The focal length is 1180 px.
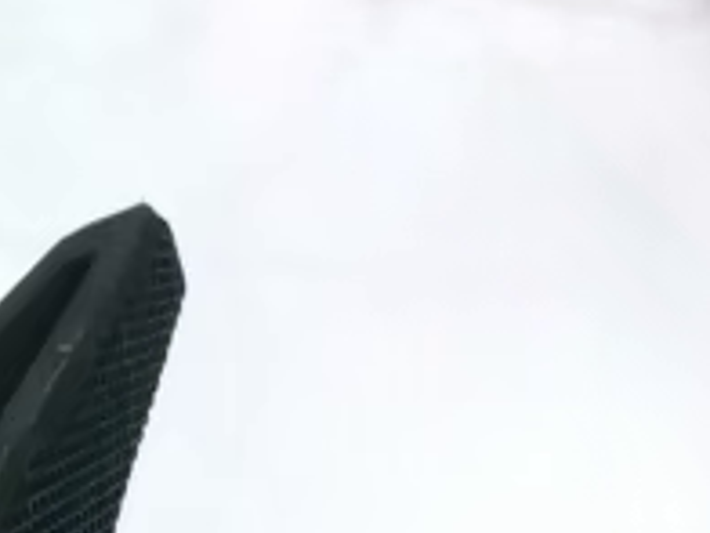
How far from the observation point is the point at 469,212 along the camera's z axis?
1.198 ft

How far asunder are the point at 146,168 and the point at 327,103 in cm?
6.9

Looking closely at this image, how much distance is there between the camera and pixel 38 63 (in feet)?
1.338

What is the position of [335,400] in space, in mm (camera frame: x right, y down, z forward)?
(-4, 34, 303)

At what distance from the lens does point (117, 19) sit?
17.09 inches

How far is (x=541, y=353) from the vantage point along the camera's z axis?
319mm

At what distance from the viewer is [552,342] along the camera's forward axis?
323 millimetres

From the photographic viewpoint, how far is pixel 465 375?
0.312m

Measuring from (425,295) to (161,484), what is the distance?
94 mm

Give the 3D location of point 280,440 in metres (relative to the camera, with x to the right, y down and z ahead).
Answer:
(-0.017, 0.043, 0.292)

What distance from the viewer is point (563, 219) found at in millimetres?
365

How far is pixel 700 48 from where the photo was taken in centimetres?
45.5

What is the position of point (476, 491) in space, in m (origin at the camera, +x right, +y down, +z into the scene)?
(0.030, 0.054, 0.283)

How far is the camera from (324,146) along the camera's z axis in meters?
0.385
